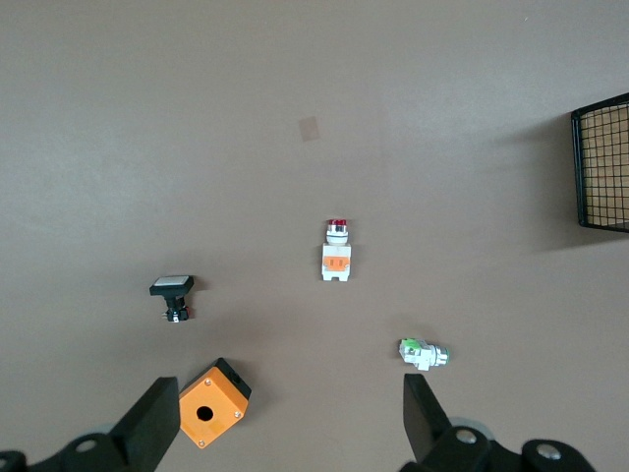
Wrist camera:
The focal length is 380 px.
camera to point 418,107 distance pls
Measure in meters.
0.50 meters.
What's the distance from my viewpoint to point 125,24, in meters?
That's 0.49 meters.
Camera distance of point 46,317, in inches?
Roughly 21 inches from the viewpoint.
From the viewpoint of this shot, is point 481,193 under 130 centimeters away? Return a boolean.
True
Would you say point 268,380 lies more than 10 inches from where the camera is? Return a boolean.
True
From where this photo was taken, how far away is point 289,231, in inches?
21 inches from the camera.
